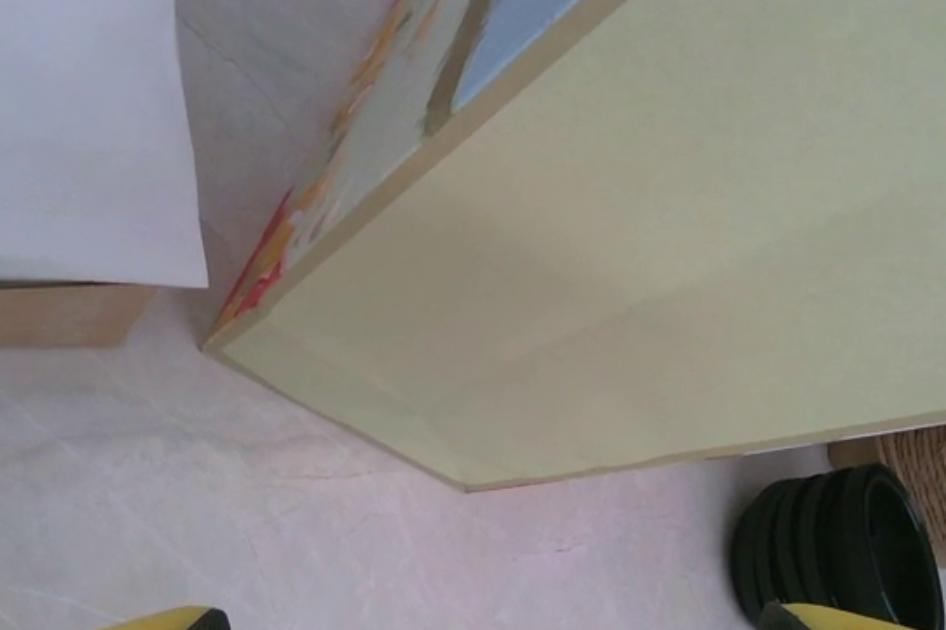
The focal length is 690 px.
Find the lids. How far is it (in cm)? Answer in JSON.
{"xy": [838, 547], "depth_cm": 30.0}
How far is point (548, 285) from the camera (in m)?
0.135
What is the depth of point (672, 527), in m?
0.332
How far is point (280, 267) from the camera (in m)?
0.167
